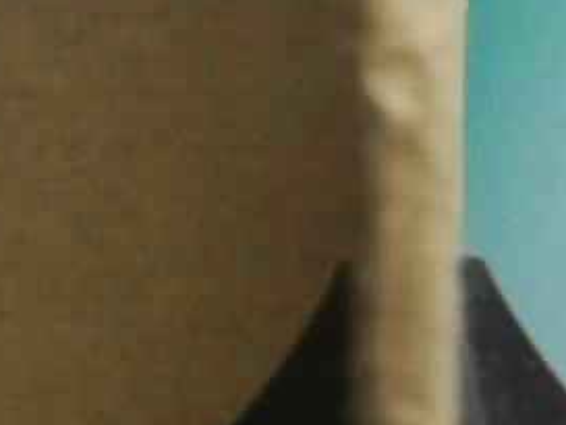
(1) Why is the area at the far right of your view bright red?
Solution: It isn't red; it's blue-green.
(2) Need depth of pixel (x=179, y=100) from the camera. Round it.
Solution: 6 inches
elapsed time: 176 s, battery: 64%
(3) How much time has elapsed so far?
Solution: So far, 176 seconds have elapsed.
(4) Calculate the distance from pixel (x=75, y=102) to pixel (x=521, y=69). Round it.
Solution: 15 inches
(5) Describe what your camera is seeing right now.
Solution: A plain brown surface fills the left side of the view, with a blurry, pale tan upright strip next to it and a blue-green area on the right. Dark tapered shapes, likely your gripper's fingers, reach up from the bottom on both sides of the strip.
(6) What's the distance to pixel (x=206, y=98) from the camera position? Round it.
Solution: 6 inches
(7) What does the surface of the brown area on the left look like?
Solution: It looks matte and slightly grainy, with faint horizontal streaks.
